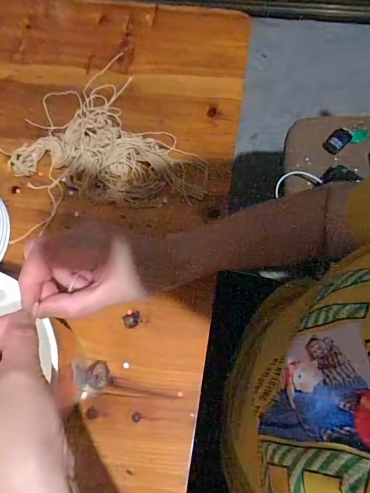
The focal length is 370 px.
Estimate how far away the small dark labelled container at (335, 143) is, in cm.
81.4
